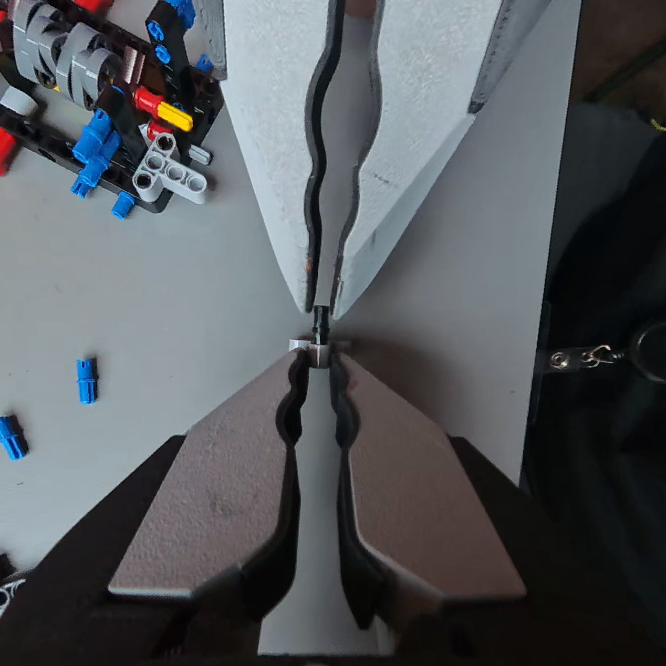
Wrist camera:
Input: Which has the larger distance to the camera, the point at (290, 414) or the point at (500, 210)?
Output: Comparing the point at (290, 414) with the point at (500, 210), the object at greater depth is the point at (500, 210).
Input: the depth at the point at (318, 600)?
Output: The photo places the point at (318, 600) at a depth of 142 mm.
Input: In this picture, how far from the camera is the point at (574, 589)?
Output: The z-distance from the camera to the point at (574, 589) is 61 mm.
